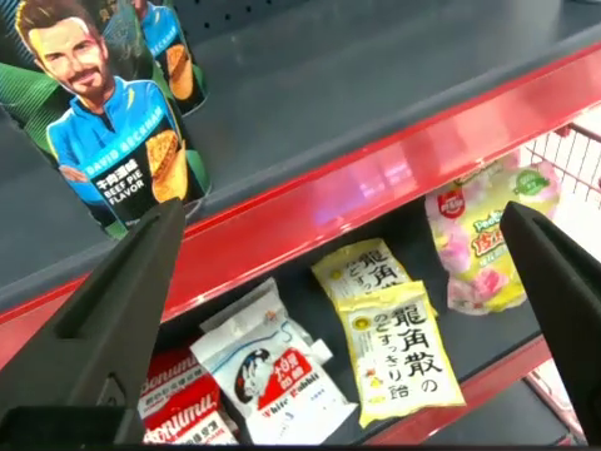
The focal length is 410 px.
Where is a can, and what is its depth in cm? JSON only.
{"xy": [55, 51], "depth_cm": 15.4}
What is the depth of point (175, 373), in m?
0.602
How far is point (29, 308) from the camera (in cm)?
19.8
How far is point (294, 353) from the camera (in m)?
0.564
